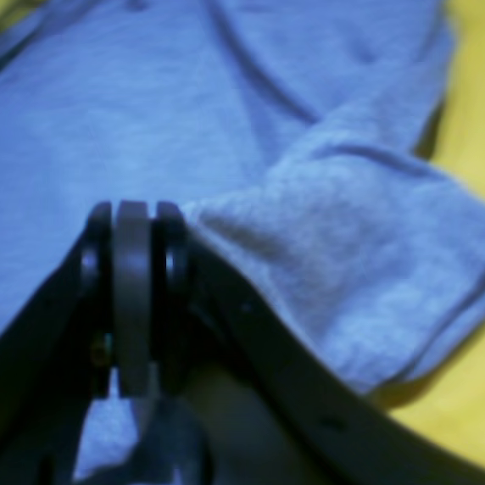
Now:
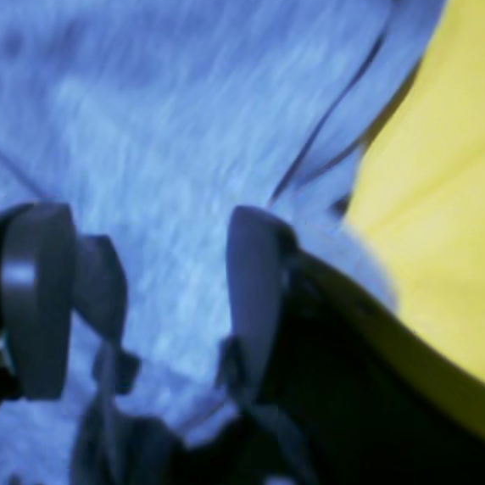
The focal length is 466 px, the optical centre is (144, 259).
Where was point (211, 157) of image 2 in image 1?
hidden
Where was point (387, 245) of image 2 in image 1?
hidden
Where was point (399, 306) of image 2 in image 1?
out of view
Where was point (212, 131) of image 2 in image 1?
hidden
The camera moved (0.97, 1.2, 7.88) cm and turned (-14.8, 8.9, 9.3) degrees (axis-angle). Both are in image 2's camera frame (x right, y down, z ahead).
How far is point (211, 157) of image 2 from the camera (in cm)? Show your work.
In image 1: hidden, so can't triangulate
Depth by eye ≈ 16.3 cm
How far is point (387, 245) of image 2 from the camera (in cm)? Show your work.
In image 1: hidden, so can't triangulate
Depth by eye ≈ 16.3 cm
